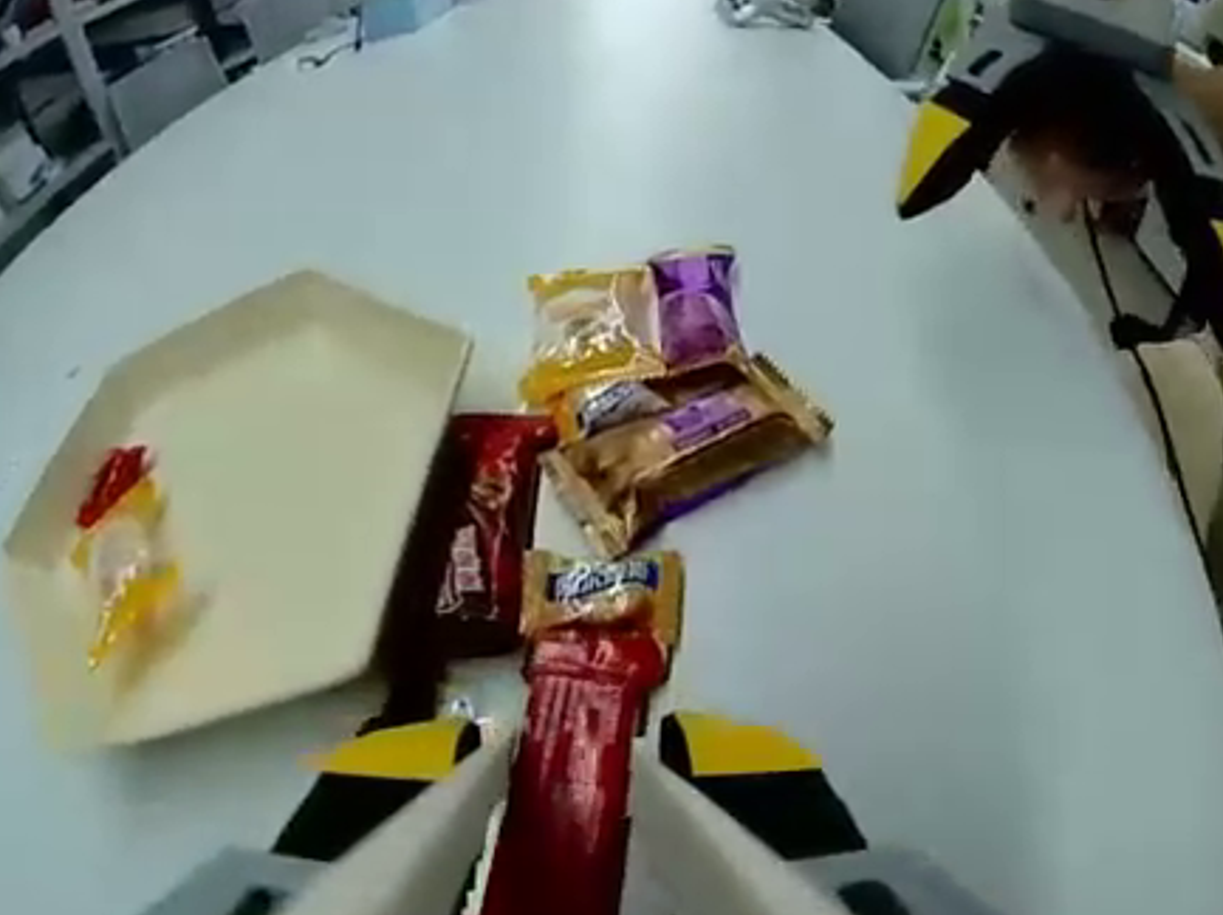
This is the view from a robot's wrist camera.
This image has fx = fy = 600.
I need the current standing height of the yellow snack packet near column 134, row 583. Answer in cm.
~2.4 cm
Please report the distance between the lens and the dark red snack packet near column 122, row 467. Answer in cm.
~20.3 cm
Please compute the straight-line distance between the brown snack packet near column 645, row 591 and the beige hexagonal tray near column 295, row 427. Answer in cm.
~14.7 cm
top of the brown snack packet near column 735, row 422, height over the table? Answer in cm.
~1.6 cm
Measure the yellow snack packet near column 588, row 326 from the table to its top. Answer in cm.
~1.8 cm
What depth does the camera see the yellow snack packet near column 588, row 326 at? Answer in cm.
~20.9 cm
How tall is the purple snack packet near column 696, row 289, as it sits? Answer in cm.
~1.7 cm
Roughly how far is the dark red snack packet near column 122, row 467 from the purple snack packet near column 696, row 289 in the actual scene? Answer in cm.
~24.6 cm
